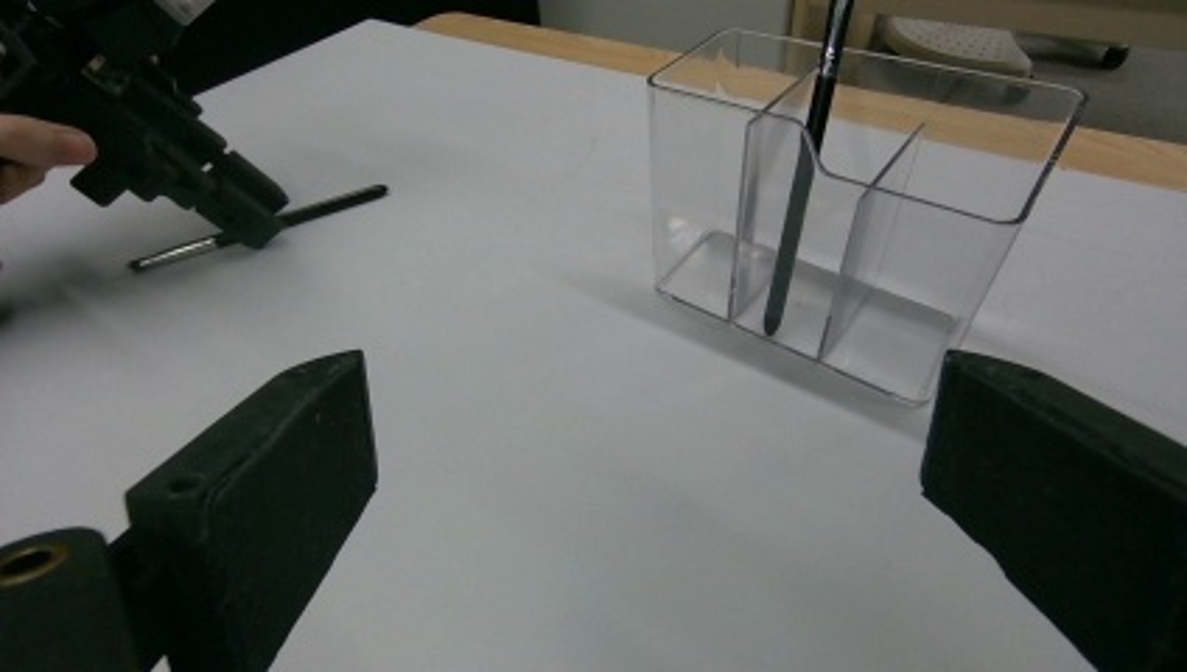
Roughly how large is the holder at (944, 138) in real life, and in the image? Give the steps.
Physical span ≈ 12.5 cm
Opposite edges: (649, 104), (1006, 253)
Span in the image = sqrt((1006 - 649)^2 + (253 - 104)^2) = 387 px
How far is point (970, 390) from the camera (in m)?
0.084
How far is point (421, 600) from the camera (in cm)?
19.5
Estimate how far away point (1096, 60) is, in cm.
165.0
